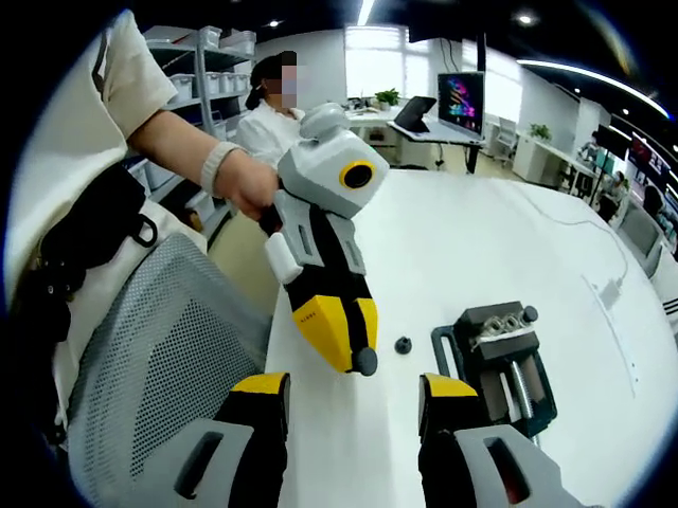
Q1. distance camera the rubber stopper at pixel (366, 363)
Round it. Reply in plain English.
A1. About 13cm.

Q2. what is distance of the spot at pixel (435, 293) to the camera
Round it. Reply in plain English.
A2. The spot at pixel (435, 293) sits about 28cm away.

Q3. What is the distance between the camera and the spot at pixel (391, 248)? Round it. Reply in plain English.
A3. Its depth is about 34cm.

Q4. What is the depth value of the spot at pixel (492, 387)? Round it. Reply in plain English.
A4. Its depth is about 16cm.

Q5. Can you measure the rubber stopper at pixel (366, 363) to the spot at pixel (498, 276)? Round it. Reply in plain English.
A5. About 28cm apart.

